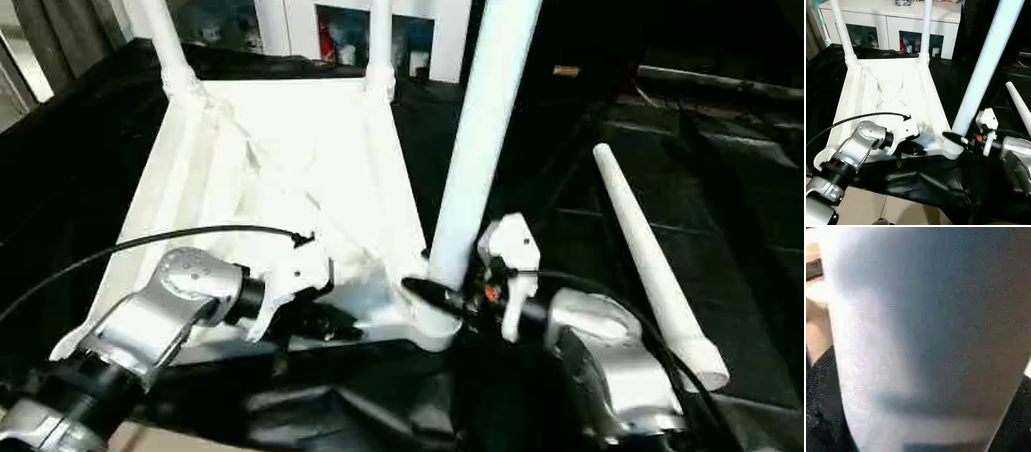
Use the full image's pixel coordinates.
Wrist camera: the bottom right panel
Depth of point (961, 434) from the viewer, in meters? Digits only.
0.063

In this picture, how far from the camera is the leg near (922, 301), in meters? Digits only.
0.043

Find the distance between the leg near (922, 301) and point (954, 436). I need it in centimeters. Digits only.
3.6

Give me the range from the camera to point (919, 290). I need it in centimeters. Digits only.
4.2

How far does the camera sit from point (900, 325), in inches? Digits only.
1.8

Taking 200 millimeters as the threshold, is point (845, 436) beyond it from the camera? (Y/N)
N

